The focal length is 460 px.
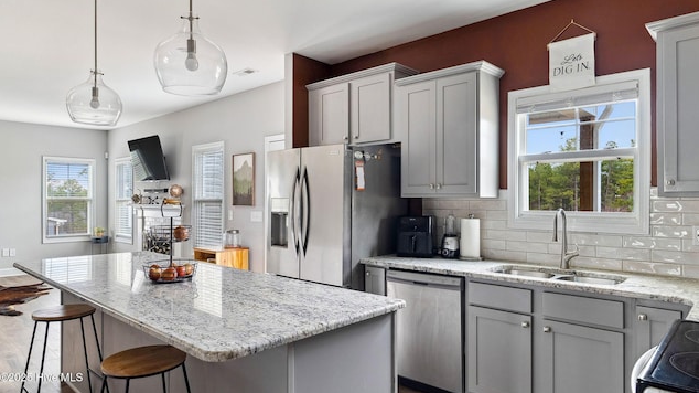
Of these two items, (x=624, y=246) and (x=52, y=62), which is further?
(x=52, y=62)

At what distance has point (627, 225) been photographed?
9.42ft

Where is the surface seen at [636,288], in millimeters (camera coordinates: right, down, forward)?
(1471, 472, 2342)

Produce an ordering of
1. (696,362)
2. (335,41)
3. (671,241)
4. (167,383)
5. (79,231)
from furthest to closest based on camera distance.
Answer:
(79,231) > (335,41) > (671,241) > (167,383) > (696,362)

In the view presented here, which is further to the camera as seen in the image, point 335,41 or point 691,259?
point 335,41

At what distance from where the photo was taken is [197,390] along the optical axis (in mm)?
2043

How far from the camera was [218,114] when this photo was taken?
6293 millimetres

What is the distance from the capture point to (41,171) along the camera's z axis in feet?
27.1

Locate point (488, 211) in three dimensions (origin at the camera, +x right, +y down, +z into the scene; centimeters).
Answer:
(107, 11, 350)

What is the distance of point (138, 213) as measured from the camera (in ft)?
26.3

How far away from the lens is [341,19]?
3.52m

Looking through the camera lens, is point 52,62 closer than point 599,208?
No

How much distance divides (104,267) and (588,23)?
3489 millimetres

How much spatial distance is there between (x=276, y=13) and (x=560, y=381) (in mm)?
3068

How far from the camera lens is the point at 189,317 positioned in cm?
172

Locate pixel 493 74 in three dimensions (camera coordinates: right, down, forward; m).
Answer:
(1.05, -0.89, 3.33)

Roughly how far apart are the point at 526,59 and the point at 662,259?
160 centimetres

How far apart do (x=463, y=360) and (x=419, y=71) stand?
92.8 inches

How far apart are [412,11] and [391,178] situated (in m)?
1.28

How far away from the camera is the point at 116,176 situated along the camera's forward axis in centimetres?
884

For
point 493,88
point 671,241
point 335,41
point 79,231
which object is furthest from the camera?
point 79,231

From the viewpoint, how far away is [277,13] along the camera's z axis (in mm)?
3419

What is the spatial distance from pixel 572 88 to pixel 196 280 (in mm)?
2667
